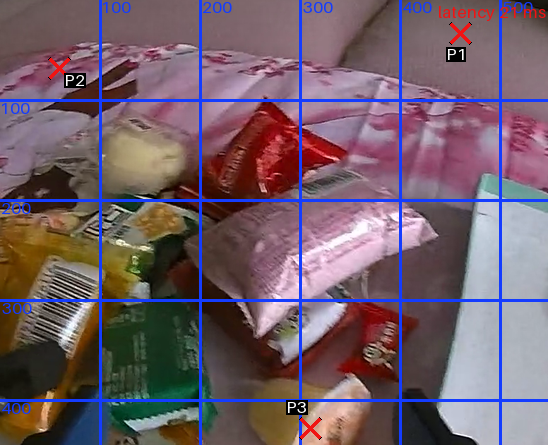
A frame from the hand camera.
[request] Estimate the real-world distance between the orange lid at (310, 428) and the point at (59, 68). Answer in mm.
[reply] 473 mm
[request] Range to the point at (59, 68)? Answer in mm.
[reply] Maybe 440 mm.
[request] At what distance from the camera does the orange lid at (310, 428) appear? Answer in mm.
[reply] 136 mm from the camera.
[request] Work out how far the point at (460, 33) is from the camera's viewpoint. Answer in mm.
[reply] The point at (460, 33) sits about 502 mm away.
